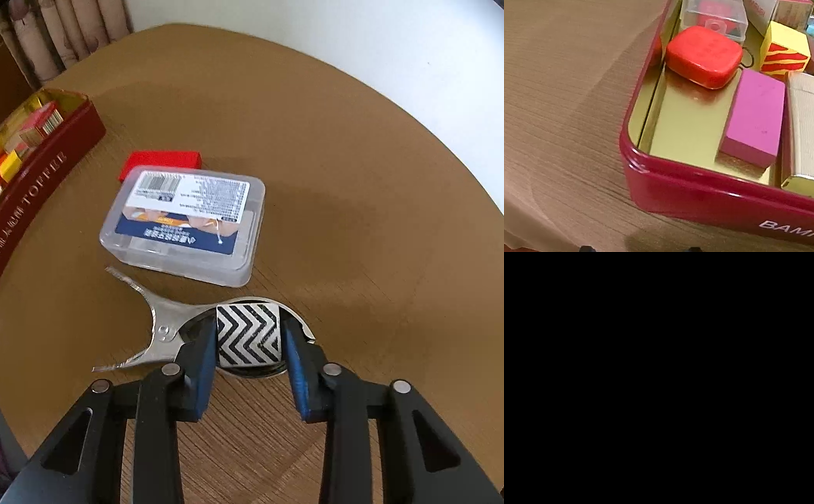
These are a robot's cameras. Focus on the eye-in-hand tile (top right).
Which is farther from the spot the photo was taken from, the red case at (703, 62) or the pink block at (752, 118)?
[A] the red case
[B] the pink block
A
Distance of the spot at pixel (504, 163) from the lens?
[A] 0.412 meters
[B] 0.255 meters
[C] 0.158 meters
C
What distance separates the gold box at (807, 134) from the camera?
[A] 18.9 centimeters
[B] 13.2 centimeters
B
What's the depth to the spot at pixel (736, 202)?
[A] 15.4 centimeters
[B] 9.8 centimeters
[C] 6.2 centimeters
B
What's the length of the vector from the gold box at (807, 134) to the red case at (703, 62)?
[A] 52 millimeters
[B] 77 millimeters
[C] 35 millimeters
B
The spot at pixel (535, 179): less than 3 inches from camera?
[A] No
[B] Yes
A
